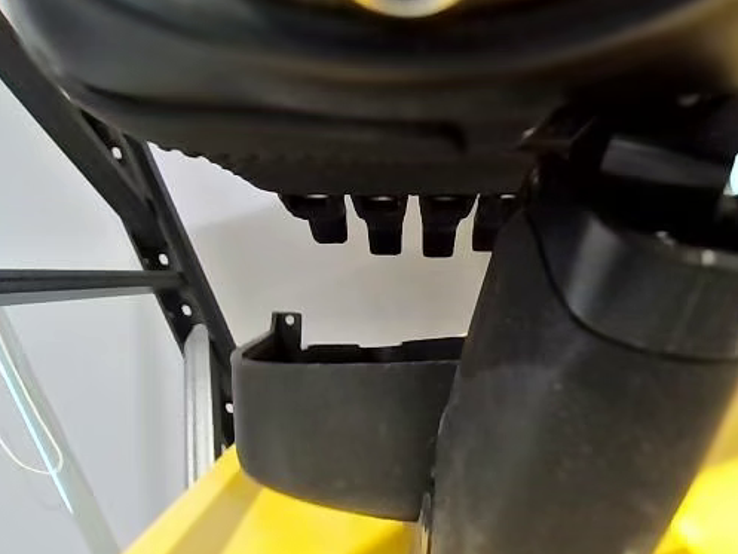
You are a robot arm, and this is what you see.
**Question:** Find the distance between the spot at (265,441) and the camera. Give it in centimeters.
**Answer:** 11.7 cm.

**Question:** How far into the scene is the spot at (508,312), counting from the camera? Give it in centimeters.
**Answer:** 6.4 cm.

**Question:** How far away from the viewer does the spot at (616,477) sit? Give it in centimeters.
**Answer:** 6.3 cm.

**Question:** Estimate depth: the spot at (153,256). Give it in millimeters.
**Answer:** 568 mm.

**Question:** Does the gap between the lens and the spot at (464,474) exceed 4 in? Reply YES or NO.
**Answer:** NO.

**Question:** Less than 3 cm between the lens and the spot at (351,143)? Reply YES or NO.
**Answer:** NO.

